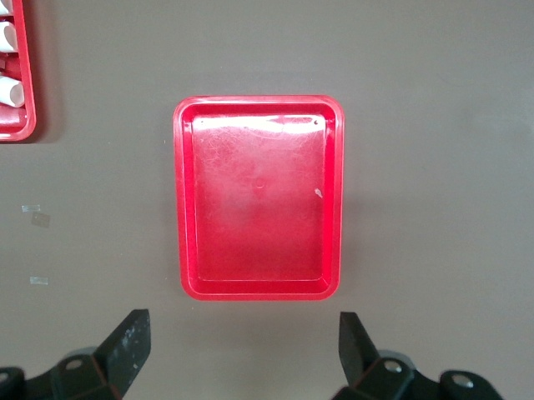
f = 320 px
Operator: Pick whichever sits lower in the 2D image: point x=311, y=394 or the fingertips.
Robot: Point x=311, y=394.
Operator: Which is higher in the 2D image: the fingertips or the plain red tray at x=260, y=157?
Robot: The plain red tray at x=260, y=157.
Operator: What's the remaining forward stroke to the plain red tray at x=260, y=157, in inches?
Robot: 15.1 inches.
